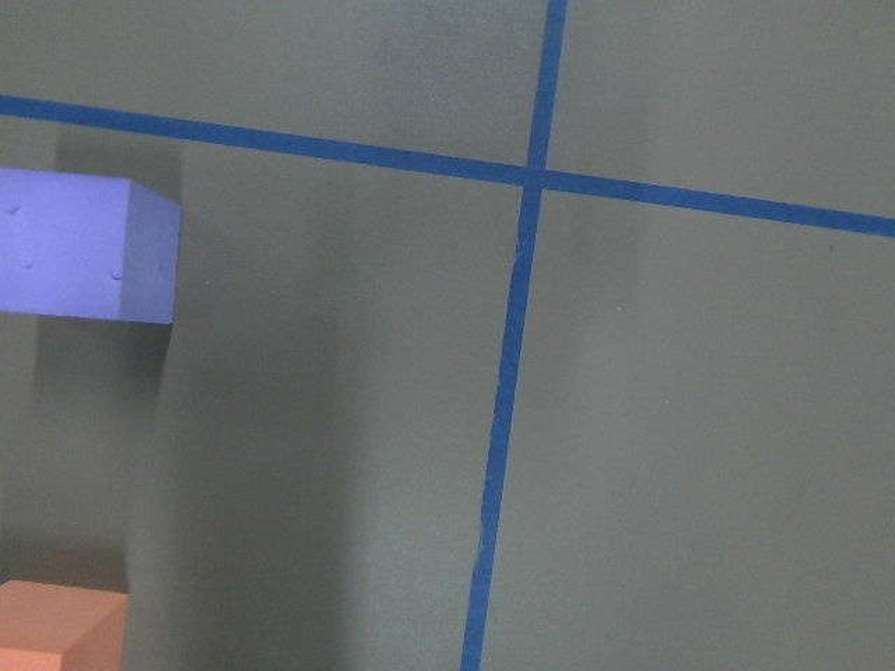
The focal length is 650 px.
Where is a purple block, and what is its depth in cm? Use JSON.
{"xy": [88, 243], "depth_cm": 26.9}
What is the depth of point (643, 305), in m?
0.343
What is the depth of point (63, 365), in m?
0.328
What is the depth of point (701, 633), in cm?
34.5
